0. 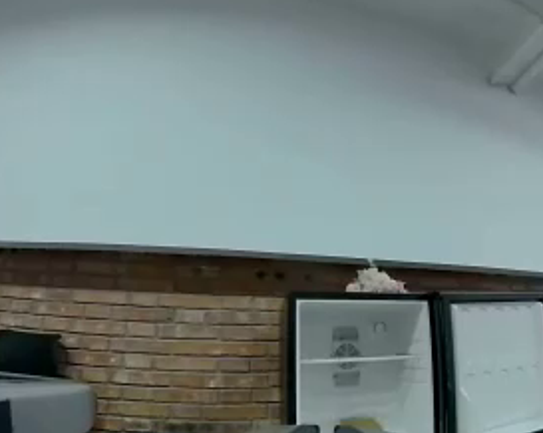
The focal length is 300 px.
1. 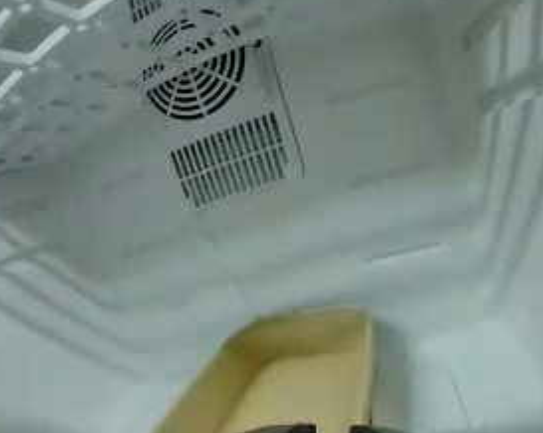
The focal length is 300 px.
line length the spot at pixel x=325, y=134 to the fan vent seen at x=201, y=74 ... 0.10 m
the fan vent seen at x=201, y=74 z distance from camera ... 0.22 m
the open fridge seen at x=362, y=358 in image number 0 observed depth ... 0.88 m
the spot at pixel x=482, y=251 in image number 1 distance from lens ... 0.19 m
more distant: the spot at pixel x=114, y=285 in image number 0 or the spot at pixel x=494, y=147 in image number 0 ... the spot at pixel x=494, y=147 in image number 0
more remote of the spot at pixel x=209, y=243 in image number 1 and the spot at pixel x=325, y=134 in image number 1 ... the spot at pixel x=209, y=243 in image number 1
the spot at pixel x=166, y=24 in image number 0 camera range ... 1.57 m
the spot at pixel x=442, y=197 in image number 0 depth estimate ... 1.31 m
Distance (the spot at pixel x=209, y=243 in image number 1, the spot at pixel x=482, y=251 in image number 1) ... 0.22 m
